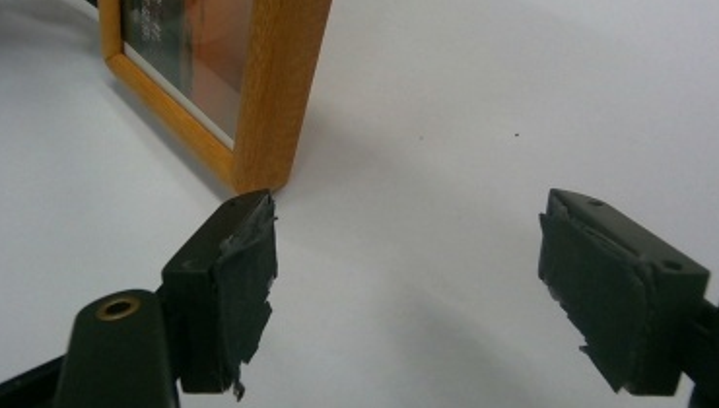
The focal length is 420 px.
Work out how far point 290,292 is from the camera's viewpoint. Use mm. Tell me briefly.

Depth: 151 millimeters.

Tell me the distance from the viewpoint to point 648,30. Use mm. Answer in a sentence.

It's about 226 millimeters away.

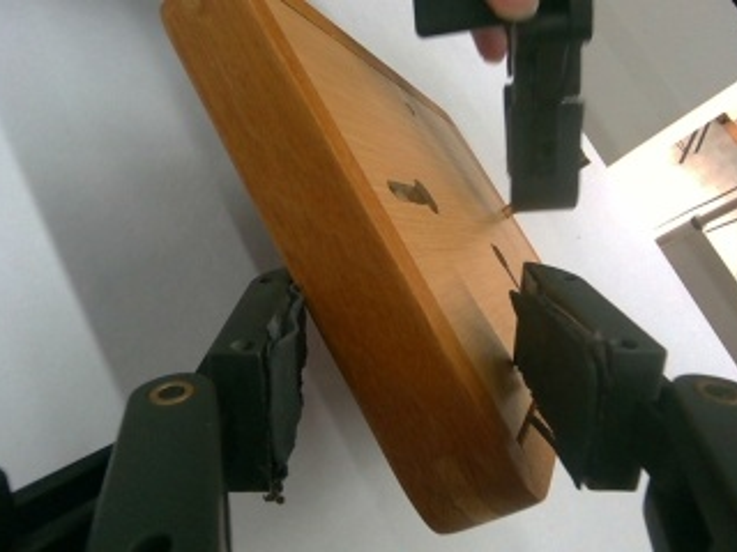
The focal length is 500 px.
Work out how far point 325,109 is from the camera's viewpoint. Use mm. Tell me briefly.

Depth: 87 millimeters.

Tell me the distance from the viewpoint to point 616,54. Use mm. Answer in a sentence.

It's about 1574 millimeters away.

